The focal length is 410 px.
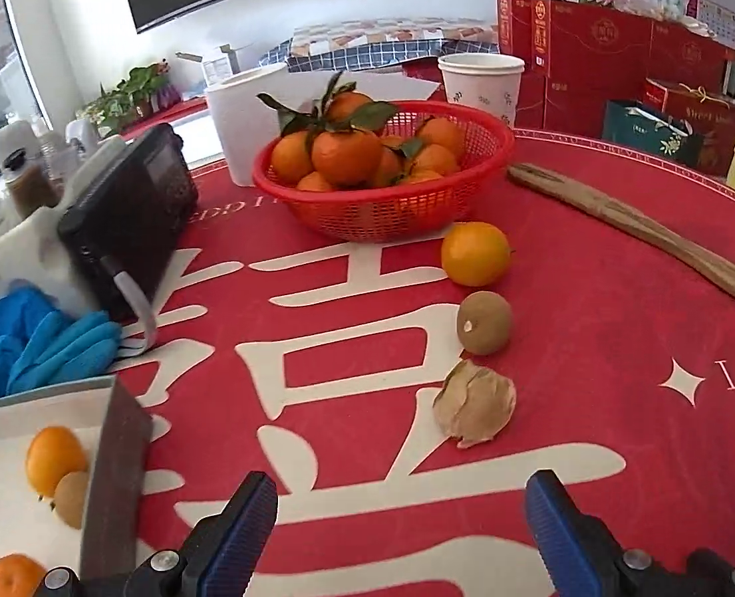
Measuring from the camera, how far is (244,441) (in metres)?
0.166

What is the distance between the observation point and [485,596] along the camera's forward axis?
0.104 m

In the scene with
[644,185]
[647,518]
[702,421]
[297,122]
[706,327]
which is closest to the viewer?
[647,518]

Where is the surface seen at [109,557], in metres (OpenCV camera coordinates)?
(-0.110, 0.098, 0.117)

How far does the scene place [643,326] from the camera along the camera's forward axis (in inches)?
6.90

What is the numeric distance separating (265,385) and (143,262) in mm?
137

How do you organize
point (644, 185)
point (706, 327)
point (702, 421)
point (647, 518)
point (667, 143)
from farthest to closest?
point (667, 143) > point (644, 185) > point (706, 327) > point (702, 421) > point (647, 518)

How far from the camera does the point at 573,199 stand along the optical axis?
0.832ft

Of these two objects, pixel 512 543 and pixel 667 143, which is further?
pixel 667 143

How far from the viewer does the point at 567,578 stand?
6.5 cm

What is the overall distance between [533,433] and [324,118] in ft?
0.717

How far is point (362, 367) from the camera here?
18.5 centimetres

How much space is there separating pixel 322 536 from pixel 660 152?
4.097 feet

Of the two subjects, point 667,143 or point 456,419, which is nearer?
point 456,419

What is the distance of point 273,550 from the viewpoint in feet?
0.420

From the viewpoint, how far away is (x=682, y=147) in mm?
837

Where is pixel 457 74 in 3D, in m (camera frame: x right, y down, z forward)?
(0.067, -0.183, 0.288)

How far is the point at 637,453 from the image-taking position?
5.10 inches

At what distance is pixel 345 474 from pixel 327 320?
85 millimetres

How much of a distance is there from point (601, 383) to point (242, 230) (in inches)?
10.14

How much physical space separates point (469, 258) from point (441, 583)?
0.468 feet

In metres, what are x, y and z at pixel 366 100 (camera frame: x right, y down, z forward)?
(-0.003, -0.131, 0.246)

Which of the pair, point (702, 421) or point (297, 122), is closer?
point (702, 421)
